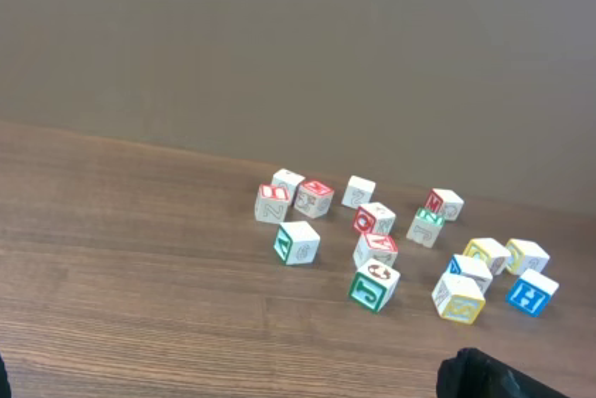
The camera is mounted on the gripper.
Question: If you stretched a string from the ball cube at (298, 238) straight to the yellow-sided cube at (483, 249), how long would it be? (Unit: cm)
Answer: 20.6 cm

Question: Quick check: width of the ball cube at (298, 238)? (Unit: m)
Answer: 0.040 m

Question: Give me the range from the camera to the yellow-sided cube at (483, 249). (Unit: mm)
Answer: 468 mm

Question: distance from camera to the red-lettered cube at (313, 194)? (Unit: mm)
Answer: 503 mm

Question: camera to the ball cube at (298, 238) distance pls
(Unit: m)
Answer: 0.414 m

